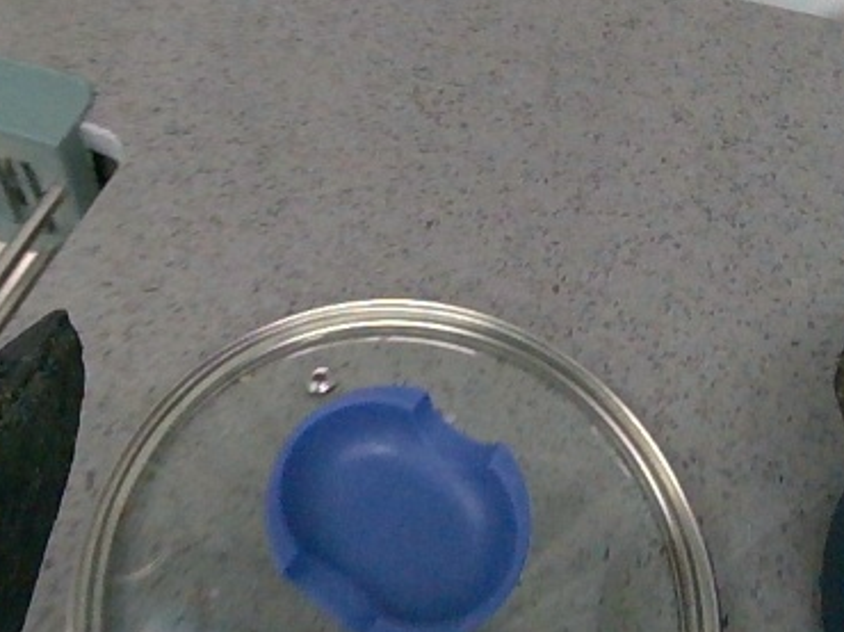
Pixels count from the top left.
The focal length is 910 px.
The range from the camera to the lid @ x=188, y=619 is 24 cm.
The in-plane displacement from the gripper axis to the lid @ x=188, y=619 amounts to 6 cm left and 15 cm down.
